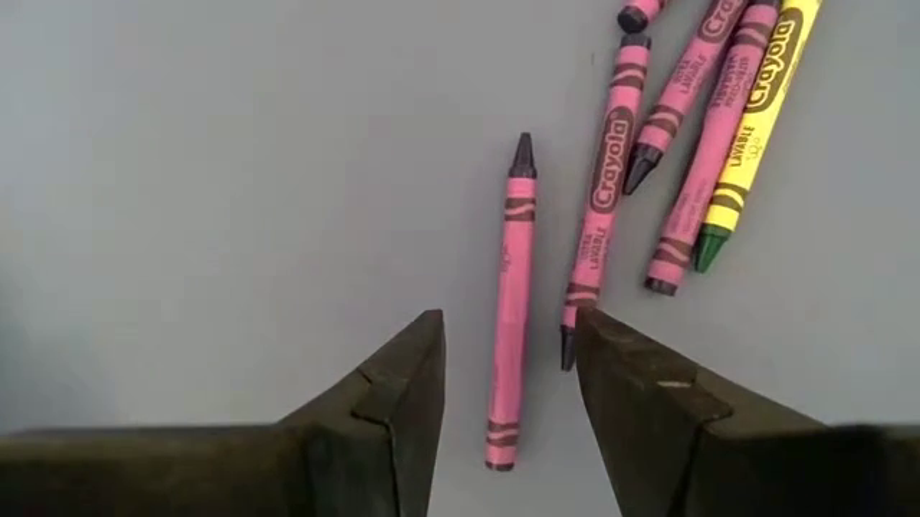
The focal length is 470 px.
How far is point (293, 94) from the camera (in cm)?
13.1
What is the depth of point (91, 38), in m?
0.14
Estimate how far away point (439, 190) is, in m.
0.13
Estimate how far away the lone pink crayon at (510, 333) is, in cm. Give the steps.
Actual size ≈ 8.9 cm
Edges: (499, 470), (527, 132)
Size in the image = √((527 - 499)² + (470 - 132)²) = 339 px
Depth = focal length · actual size / size in the image = 470 · 8.9 / 339 = 12.3 cm
